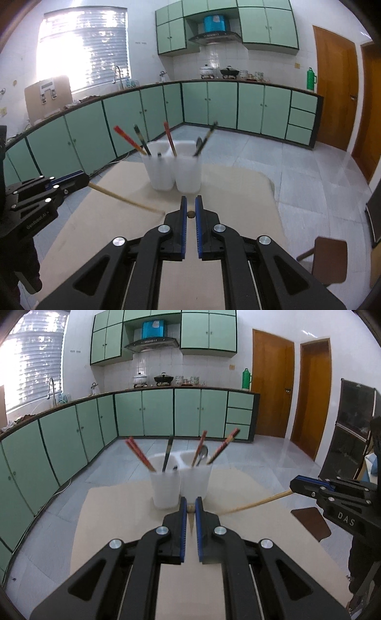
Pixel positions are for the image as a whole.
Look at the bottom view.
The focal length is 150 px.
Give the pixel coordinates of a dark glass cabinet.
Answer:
(348, 427)

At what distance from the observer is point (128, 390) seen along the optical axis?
1.846 m

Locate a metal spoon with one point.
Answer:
[203,454]

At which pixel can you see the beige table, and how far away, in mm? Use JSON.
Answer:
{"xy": [130, 521], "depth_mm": 325}

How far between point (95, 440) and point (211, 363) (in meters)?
2.100

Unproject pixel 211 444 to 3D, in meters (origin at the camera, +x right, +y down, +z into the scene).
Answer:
(0.293, -0.277, 2.038)

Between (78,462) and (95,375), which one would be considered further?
(95,375)

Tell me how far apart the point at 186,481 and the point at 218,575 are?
0.214 m

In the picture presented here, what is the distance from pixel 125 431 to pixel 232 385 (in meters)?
1.904

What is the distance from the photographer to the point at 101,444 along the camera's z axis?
1.729 m

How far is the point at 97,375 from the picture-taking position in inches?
76.39

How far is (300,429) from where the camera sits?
90.46 inches

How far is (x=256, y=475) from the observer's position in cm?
140.9

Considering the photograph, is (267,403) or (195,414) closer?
(195,414)

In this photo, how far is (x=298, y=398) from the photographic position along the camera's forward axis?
80.04 inches

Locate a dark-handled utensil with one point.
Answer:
(168,454)

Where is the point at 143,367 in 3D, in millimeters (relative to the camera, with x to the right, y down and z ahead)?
(-801, -1676, 2118)

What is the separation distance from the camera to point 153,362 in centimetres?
206.5

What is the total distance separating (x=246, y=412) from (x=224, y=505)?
187.7 centimetres

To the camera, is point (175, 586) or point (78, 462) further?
point (78, 462)

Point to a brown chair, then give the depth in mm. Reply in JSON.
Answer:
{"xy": [312, 523], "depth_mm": 576}

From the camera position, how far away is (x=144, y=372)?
216.3 centimetres
